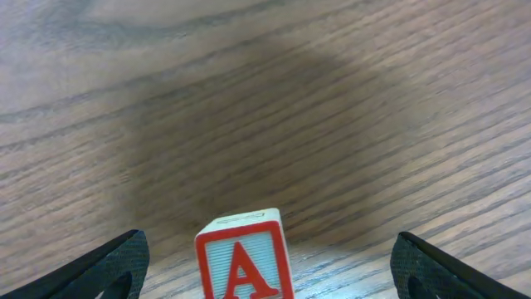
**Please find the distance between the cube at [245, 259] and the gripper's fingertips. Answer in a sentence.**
From the fingertips, the distance to the cube at [245, 259] comes to 0.009 metres.

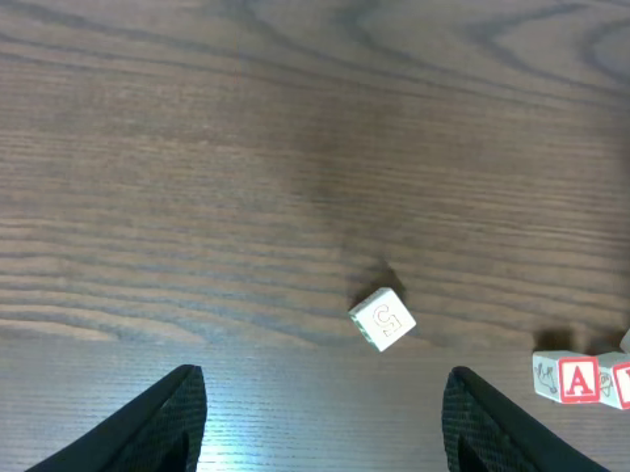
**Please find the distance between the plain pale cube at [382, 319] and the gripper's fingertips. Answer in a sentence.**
From the fingertips, the distance to the plain pale cube at [382, 319] comes to 0.189 metres.

